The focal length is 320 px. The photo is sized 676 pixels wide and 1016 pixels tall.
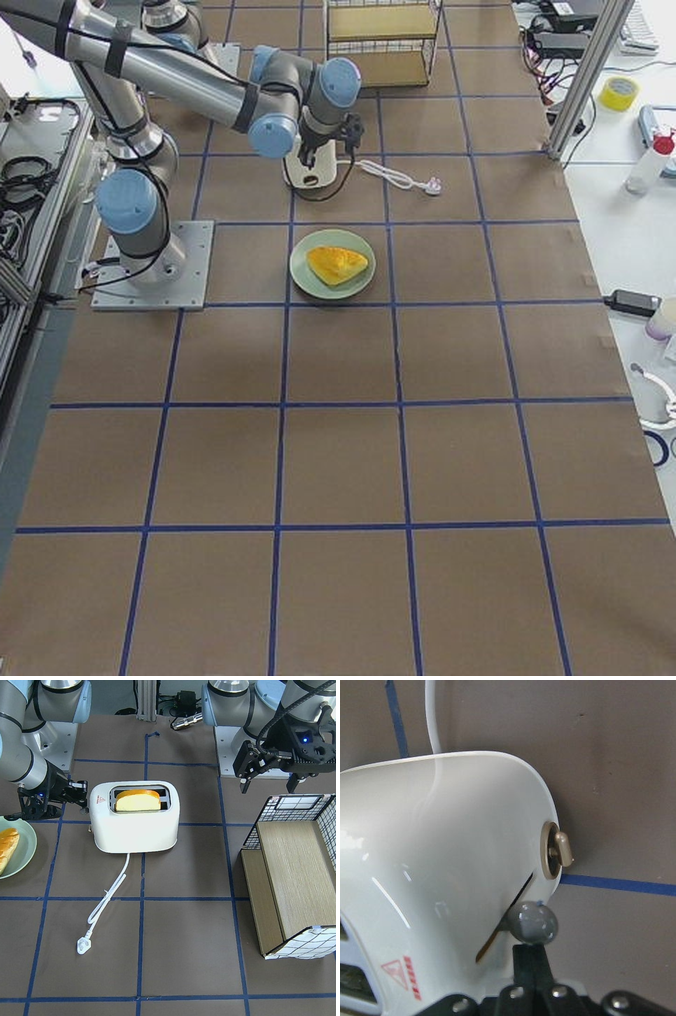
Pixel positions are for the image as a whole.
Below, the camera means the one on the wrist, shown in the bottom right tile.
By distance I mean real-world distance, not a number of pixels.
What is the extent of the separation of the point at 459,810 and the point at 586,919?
0.586 feet

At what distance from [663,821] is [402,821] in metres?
0.18

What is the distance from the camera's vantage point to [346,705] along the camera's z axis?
28.2 cm

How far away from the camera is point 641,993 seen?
0.977 ft

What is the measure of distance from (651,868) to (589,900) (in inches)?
2.30

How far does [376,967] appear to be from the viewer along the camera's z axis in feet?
0.46

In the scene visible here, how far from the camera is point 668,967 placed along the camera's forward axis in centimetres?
27.5

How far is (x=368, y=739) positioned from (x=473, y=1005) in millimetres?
262

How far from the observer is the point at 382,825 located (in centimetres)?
13.2

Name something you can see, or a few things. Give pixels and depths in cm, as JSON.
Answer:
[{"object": "round dial", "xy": [557, 851], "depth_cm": 21.6}, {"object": "side lever", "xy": [531, 922], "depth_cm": 15.9}]

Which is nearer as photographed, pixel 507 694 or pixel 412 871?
pixel 412 871

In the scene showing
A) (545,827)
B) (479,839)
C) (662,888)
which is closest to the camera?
(479,839)

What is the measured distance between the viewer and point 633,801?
227mm

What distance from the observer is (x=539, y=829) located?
8.18 inches

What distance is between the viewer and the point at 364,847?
0.12 meters

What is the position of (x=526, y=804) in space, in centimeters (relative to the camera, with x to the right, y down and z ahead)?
(1.1, -2.7, 19.9)

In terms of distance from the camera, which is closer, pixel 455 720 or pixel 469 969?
pixel 469 969

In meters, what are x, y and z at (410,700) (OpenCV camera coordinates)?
(-0.077, -0.118, 0.257)
